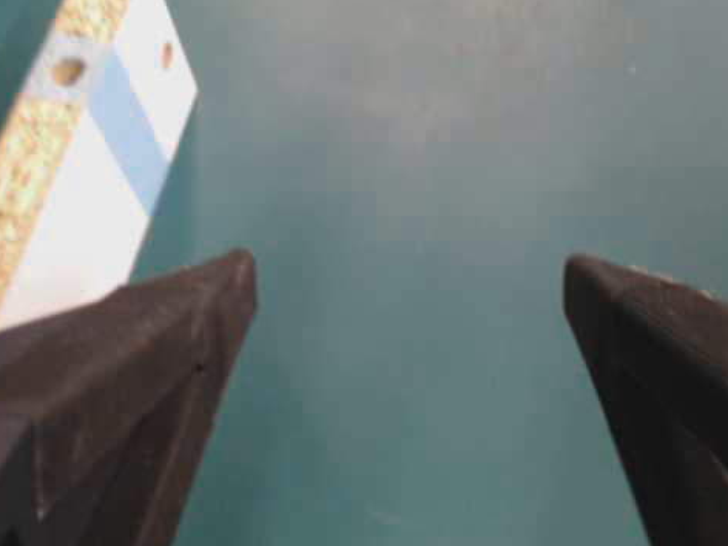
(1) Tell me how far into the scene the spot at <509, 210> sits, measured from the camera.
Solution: Somewhere near 25.9cm.
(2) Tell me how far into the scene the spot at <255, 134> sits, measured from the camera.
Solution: Somewhere near 27.2cm.
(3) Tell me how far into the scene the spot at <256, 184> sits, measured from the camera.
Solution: Somewhere near 26.7cm.
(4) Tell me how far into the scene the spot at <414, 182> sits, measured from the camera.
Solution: Somewhere near 26.4cm.
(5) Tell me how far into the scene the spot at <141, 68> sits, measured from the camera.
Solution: Somewhere near 23.9cm.
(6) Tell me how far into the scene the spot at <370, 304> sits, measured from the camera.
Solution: Somewhere near 25.3cm.
